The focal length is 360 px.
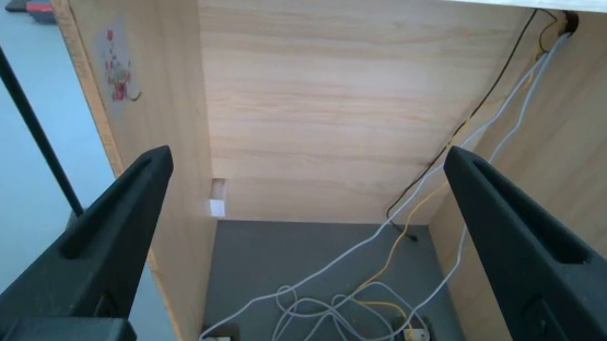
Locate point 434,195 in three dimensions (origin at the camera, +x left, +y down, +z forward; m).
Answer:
(-0.425, 0.082, 1.202)

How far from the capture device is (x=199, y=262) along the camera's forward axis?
891 mm

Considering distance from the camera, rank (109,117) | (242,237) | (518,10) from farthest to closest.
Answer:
(242,237) > (518,10) > (109,117)

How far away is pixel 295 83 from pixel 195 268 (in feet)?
1.643

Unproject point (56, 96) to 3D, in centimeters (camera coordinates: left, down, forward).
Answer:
(128.0, -38.2, 181.0)

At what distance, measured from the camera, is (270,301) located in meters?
1.066

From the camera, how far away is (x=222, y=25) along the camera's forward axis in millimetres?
759

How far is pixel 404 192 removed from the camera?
119.2cm

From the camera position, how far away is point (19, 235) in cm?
123.1

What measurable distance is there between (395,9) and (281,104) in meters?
0.333

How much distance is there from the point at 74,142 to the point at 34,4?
1.410 metres

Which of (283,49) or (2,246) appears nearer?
(283,49)

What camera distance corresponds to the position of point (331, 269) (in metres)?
1.151

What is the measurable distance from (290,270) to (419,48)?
0.723 m

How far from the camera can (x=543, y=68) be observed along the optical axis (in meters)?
0.843

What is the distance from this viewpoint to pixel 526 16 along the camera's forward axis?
2.635 feet

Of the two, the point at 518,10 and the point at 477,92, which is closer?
the point at 518,10

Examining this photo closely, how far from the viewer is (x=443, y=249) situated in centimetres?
120.7

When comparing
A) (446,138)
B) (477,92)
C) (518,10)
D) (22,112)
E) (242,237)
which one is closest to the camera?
(22,112)

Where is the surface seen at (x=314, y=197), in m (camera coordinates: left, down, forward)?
(-0.034, 0.089, 1.175)

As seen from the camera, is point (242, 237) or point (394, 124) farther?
point (242, 237)

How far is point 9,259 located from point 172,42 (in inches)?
43.69

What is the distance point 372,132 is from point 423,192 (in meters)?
0.325
